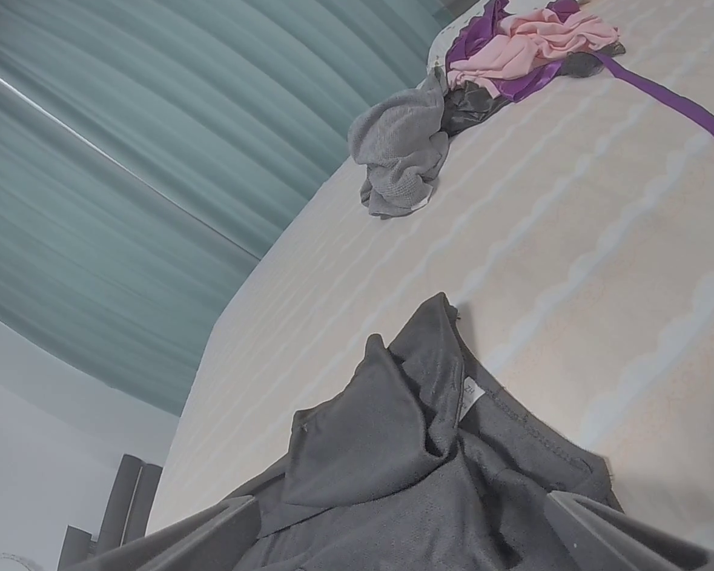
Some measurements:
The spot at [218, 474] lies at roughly 43 centimeters from the camera.
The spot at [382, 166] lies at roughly 43 centimeters from the camera.
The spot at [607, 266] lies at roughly 16 centimeters from the camera.
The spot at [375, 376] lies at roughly 23 centimeters from the camera.
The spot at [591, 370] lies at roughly 13 centimeters from the camera.
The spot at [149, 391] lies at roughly 218 centimeters from the camera.
